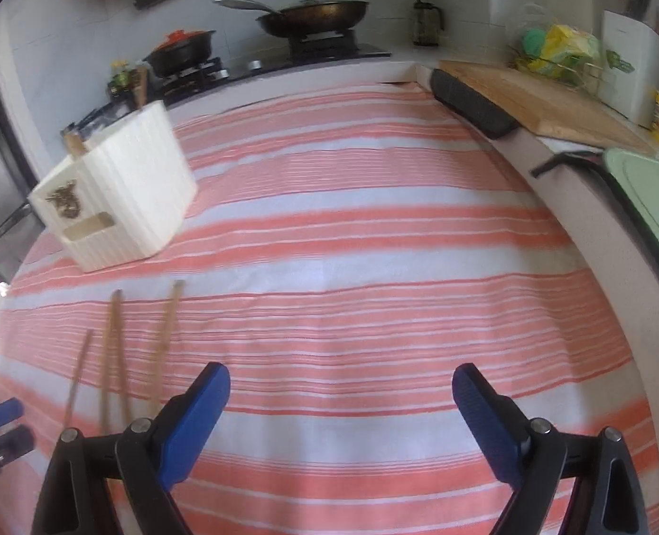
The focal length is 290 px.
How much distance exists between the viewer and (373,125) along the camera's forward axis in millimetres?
351

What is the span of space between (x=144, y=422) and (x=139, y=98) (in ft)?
1.116

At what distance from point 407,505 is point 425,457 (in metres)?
0.026

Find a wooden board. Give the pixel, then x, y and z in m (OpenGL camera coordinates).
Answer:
(534,100), at (0.219, 0.185, -0.218)

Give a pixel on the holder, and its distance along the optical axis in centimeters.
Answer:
(117, 204), 20.0 centimeters

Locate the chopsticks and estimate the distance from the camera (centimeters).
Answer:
(164, 342), 18.0 centimeters

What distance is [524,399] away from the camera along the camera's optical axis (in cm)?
11.7

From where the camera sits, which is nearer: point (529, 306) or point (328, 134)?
point (529, 306)

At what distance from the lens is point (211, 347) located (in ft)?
0.569

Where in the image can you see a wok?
(316,14)

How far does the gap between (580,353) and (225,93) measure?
0.691 m

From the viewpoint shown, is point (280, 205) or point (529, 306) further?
point (280, 205)

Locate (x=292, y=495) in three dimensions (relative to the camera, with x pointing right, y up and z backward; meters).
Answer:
(-0.019, -0.108, -0.107)

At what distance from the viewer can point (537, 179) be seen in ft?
0.660

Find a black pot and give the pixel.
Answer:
[183, 48]

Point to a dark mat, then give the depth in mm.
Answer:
(473,105), 287 mm

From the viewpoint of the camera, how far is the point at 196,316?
0.192 metres

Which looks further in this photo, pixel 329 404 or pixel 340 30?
pixel 340 30

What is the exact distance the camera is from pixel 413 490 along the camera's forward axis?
10.2cm

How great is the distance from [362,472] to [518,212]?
23.2cm

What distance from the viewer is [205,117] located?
542 mm

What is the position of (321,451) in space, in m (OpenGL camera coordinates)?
(-0.005, -0.089, -0.121)

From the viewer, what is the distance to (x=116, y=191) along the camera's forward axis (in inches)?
7.60
